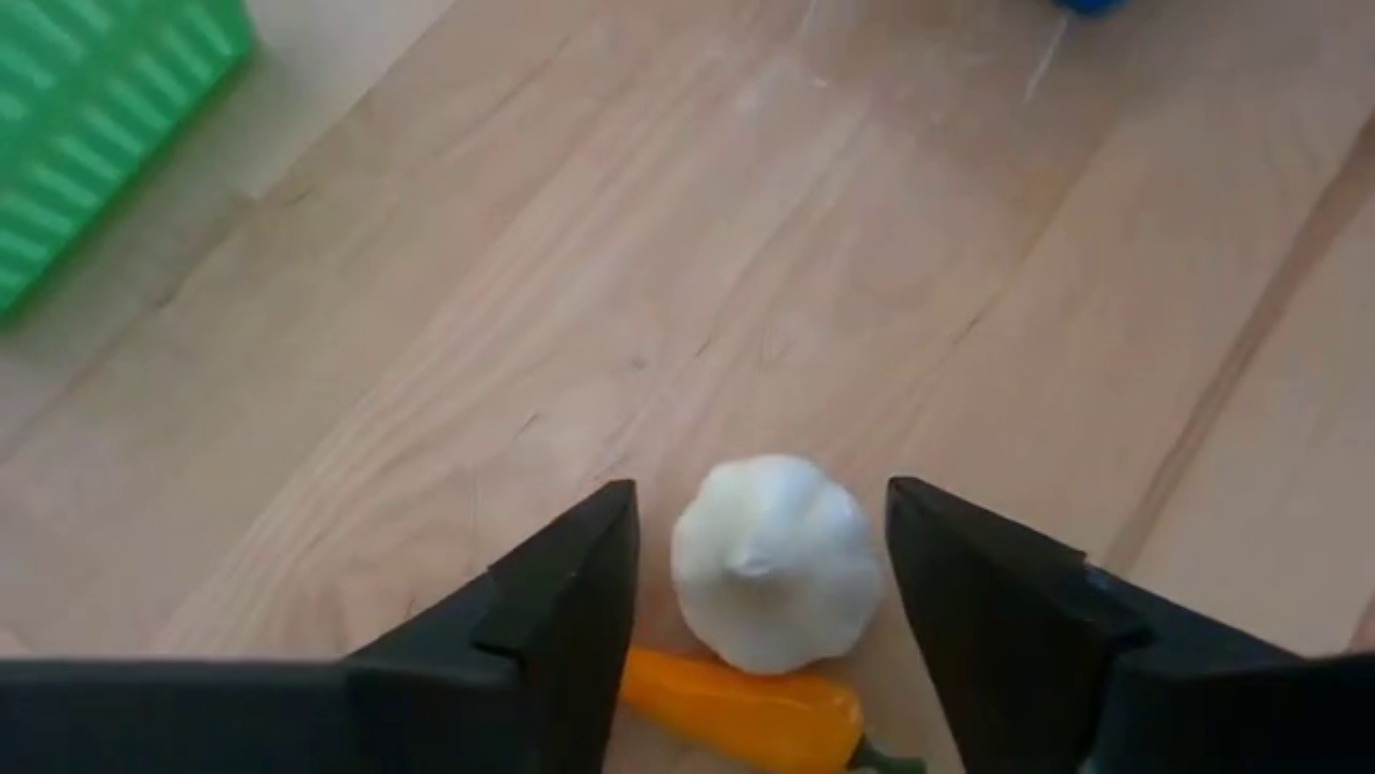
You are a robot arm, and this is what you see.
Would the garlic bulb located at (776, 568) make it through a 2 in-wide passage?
yes
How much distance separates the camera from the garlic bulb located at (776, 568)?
That's 10.9 cm.
